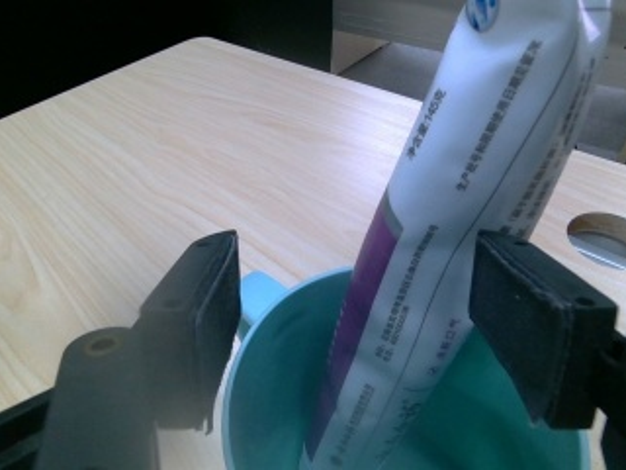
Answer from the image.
> Of the two, the teal mug at (276, 390) and the surface at (353, 212), which one is farther back?
The surface at (353, 212)
> Of the two, the surface at (353, 451) and the surface at (581, 310), which one is farther back?
The surface at (353, 451)
> Of the two, the surface at (233, 171) and the surface at (51, 269), which one is farther back?
The surface at (233, 171)
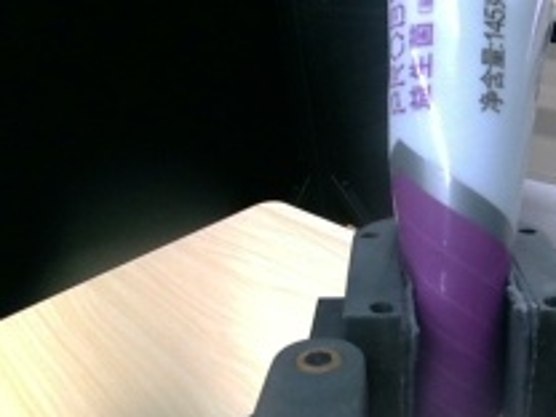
> Of the two, the surface at (201, 383) and the tube at (469, 153), which one is farther back?
The surface at (201, 383)
> Of the two, the surface at (65, 9) and the surface at (308, 70), which one is farther back?
The surface at (308, 70)
> Of the two, the surface at (81, 402) and the surface at (308, 263), which one is farther back?
The surface at (308, 263)
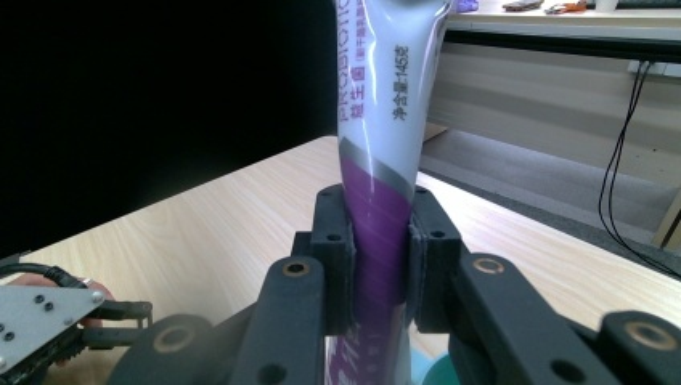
> Of the two, the surface at (652, 286) and the tube at (386, 97), which one is farther back?
The surface at (652, 286)
> Of the two, the surface at (394, 337) and the surface at (553, 105), which one is farther back?
The surface at (553, 105)
> Of the two, the surface at (574, 63) and the surface at (21, 278), which one is farther back?
The surface at (574, 63)
